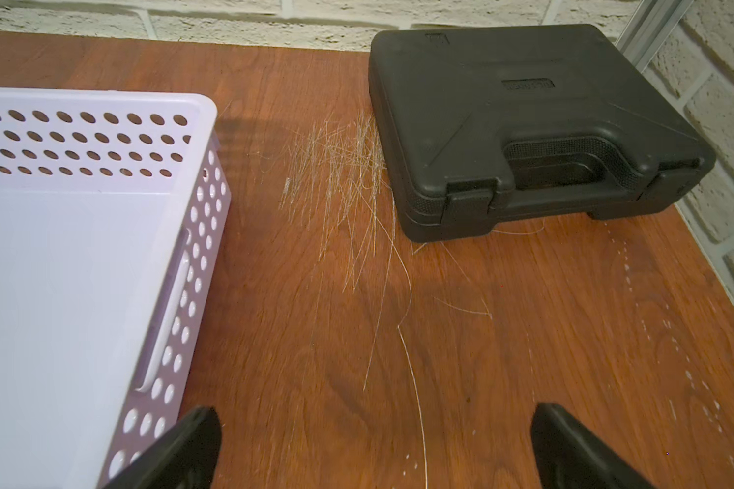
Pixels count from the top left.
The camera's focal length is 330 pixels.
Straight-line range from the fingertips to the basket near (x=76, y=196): 11.6 inches.
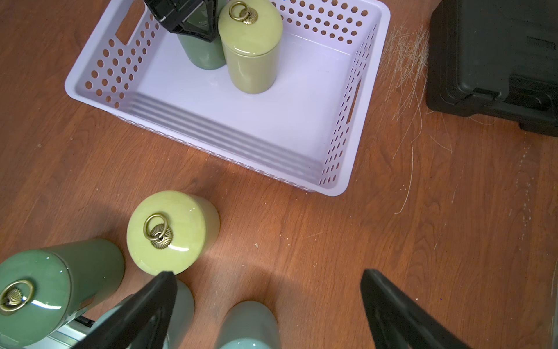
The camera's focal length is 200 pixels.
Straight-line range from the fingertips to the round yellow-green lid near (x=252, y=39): 9.5 inches.
